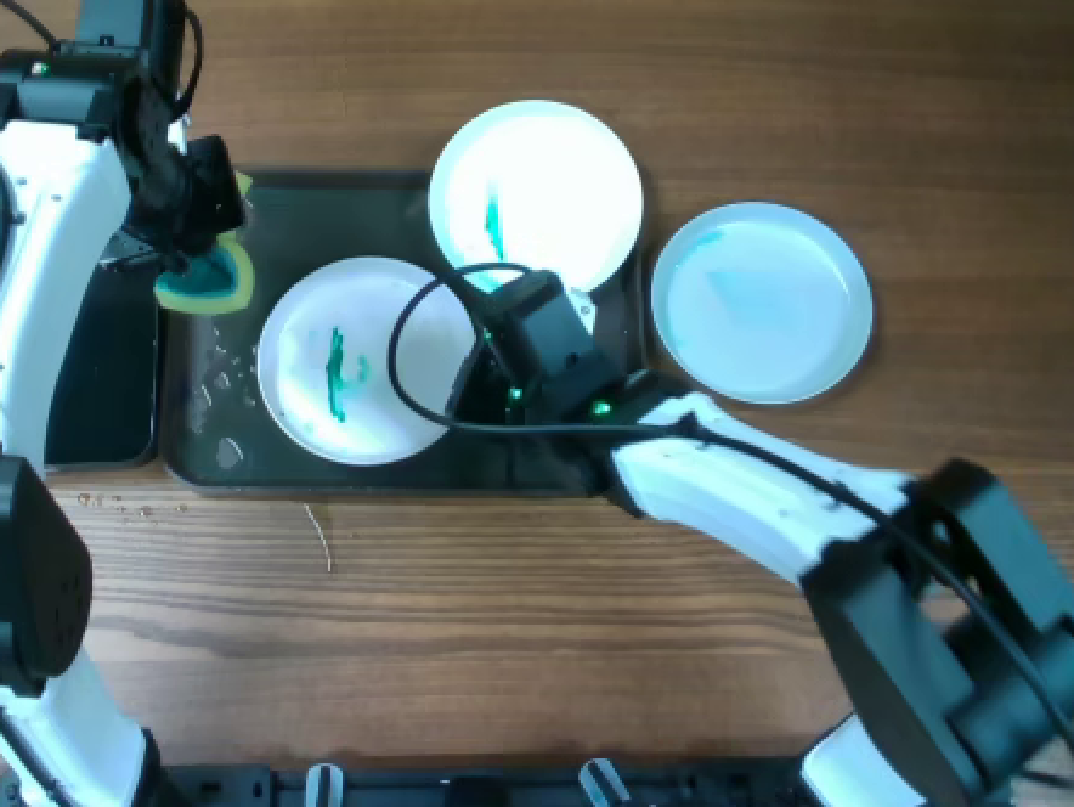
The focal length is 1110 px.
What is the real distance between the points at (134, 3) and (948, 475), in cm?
48.1
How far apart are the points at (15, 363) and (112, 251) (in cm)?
27.0
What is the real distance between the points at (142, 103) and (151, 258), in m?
0.195
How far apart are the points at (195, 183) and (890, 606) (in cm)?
48.6
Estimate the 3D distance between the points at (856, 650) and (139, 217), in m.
0.471
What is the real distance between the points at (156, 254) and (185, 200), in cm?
5.4
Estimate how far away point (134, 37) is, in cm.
61.3
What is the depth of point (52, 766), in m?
0.601
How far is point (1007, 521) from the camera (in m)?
0.459
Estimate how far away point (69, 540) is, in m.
0.493
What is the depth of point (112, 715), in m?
0.651
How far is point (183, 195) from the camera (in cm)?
69.3
